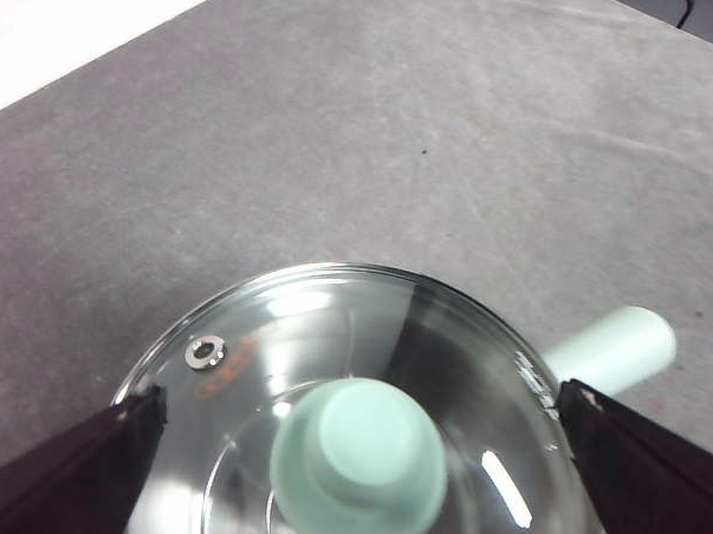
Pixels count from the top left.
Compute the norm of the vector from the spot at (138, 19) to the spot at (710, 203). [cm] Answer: 53.4 centimetres
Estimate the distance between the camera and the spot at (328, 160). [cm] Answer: 44.4 centimetres
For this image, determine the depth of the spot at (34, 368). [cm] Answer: 32.2 centimetres
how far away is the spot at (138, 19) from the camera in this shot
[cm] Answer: 50.4 centimetres
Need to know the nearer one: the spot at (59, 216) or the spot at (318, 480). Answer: the spot at (318, 480)
